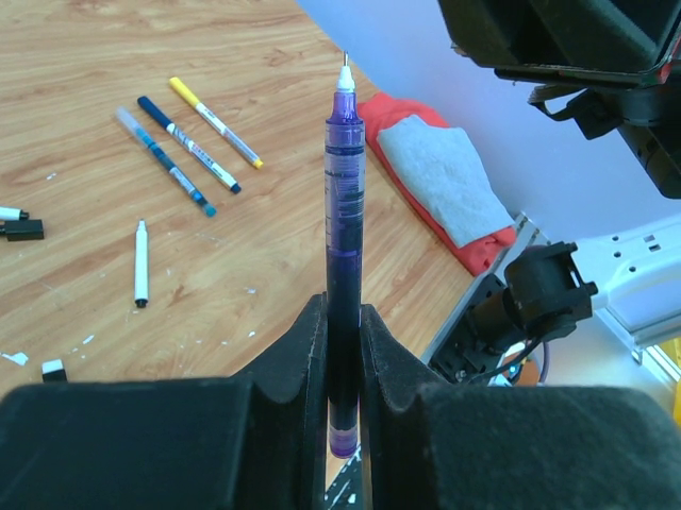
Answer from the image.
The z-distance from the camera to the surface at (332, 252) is 10.8 cm.
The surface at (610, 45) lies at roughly 10.2 cm from the camera.
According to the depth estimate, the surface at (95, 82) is 42.3 cm from the camera.
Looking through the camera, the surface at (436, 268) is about 54.6 cm away.
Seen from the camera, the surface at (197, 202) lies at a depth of 40.6 cm.
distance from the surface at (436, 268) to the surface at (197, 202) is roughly 30.6 cm
